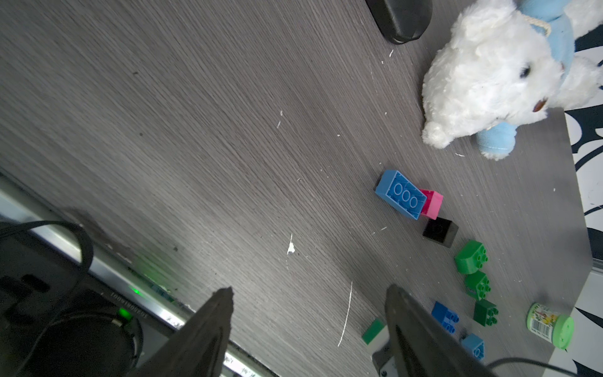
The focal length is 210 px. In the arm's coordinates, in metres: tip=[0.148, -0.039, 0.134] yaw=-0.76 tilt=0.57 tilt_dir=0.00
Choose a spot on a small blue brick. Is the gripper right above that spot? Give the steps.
Small blue brick: at (394, 190)
Spot straight below the gripper: (253, 226)
Error right in the picture ≈ 0.159 m
Error up in the picture ≈ 0.027 m
Picture right, in the arm's axes = (cos(yaw), sin(yaw)) = (cos(-0.76), sin(-0.76)) = (0.725, -0.689)
Picture up, in the arm's axes = (-sin(yaw), cos(yaw)) = (0.689, 0.725)
Move = error right × picture right + error up × picture up = 0.159 × (0.725, -0.689) + 0.027 × (0.689, 0.725) = (0.134, -0.090) m
New position = tip + move = (0.148, -0.039) + (0.134, -0.090) = (0.282, -0.129) m
Distance to move = √(0.134² + (-0.090)²) = 0.161 m
Lined up (within 0.02 m)? 0.161 ≥ 0.02, so no
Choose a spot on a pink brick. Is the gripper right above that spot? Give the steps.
Pink brick: at (430, 211)
Spot straight below the gripper: (253, 226)
Error right in the picture ≈ 0.211 m
Error up in the picture ≈ 0.000 m
Picture right, in the arm's axes = (cos(yaw), sin(yaw)) = (cos(-0.76), sin(-0.76)) = (0.725, -0.689)
Picture up, in the arm's axes = (-sin(yaw), cos(yaw)) = (0.689, 0.725)
Move = error right × picture right + error up × picture up = 0.211 × (0.725, -0.689) + 0.000 × (0.689, 0.725) = (0.153, -0.145) m
New position = tip + move = (0.148, -0.039) + (0.153, -0.145) = (0.301, -0.184) m
Distance to move = √(0.153² + (-0.145)²) = 0.211 m
Lined up (within 0.02 m)? 0.211 ≥ 0.02, so no
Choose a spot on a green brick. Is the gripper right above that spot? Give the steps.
Green brick: at (472, 258)
Spot straight below the gripper: (253, 226)
Error right in the picture ≈ 0.334 m
Error up in the picture ≈ -0.084 m
Picture right, in the arm's axes = (cos(yaw), sin(yaw)) = (cos(-0.76), sin(-0.76)) = (0.725, -0.689)
Picture up, in the arm's axes = (-sin(yaw), cos(yaw)) = (0.689, 0.725)
Move = error right × picture right + error up × picture up = 0.334 × (0.725, -0.689) + (-0.084) × (0.689, 0.725) = (0.184, -0.291) m
New position = tip + move = (0.148, -0.039) + (0.184, -0.291) = (0.332, -0.330) m
Distance to move = √(0.184² + (-0.291)²) = 0.344 m
Lined up (within 0.02 m)? 0.344 ≥ 0.02, so no
